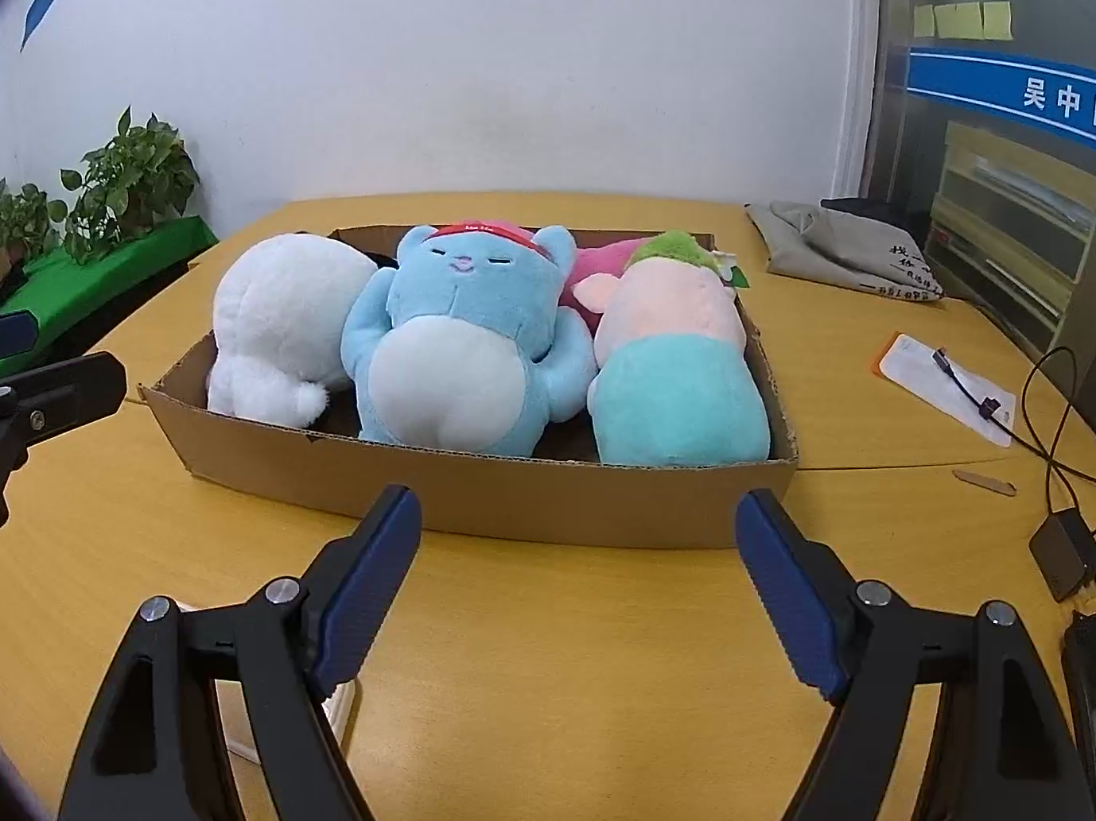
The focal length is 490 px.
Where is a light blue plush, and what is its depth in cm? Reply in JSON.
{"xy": [673, 400], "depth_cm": 22.6}
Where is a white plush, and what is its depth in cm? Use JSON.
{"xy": [284, 304], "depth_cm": 27.1}
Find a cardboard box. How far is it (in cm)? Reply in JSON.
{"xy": [553, 497], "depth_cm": 23.2}
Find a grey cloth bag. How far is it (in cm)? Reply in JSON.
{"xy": [814, 242], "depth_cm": 63.0}
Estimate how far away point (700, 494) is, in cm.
22.4
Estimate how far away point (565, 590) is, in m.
0.244
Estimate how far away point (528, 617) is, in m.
0.230
